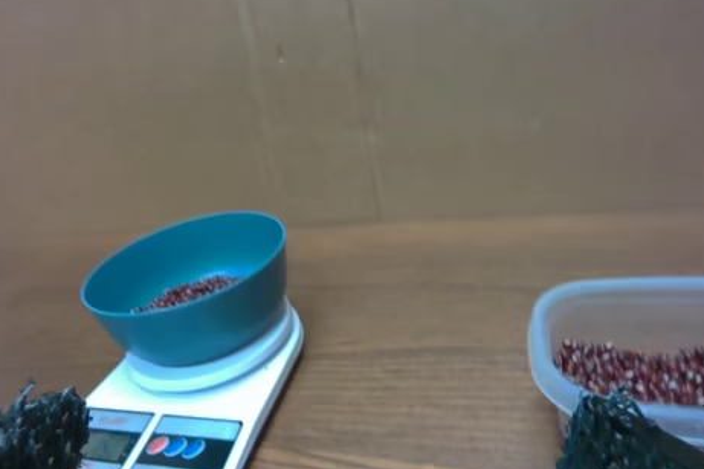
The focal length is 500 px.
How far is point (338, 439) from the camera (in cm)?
33.7
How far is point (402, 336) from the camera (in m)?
0.426
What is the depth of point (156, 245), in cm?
46.9
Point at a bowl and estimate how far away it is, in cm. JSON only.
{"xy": [214, 324], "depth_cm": 35.3}
